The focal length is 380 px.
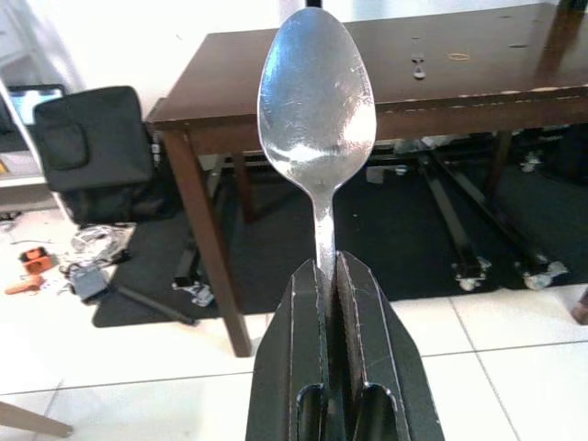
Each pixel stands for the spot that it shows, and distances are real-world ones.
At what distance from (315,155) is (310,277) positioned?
0.05 m

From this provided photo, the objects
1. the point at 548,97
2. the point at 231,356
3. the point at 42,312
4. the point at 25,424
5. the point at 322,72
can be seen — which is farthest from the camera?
the point at 42,312

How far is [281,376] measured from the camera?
0.07m

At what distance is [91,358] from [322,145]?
1067 millimetres

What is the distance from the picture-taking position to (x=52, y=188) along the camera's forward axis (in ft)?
4.23

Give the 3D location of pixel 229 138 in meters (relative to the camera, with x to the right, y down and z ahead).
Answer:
(-0.107, -0.123, 0.572)

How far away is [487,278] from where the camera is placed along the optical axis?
1.05 meters

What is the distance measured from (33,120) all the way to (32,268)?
49.5 cm

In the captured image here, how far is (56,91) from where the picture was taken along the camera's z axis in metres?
1.36

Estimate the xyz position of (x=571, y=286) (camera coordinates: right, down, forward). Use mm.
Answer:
(748, 187, 1021)

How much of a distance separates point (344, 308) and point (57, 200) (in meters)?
1.61

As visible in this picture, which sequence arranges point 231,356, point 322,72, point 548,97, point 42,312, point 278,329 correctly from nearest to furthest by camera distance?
point 278,329 → point 322,72 → point 548,97 → point 231,356 → point 42,312

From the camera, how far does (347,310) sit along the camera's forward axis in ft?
0.27

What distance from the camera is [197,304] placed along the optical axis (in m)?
1.04

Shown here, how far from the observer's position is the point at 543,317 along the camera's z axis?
95.1 centimetres

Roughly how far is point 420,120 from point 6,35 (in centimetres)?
138.6

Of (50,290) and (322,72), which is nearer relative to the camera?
(322,72)

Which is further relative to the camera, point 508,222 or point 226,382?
point 508,222

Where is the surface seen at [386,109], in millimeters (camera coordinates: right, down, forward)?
(131, -163, 559)

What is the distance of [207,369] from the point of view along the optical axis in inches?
35.62

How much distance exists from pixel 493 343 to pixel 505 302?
14.2 centimetres

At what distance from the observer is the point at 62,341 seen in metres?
1.00
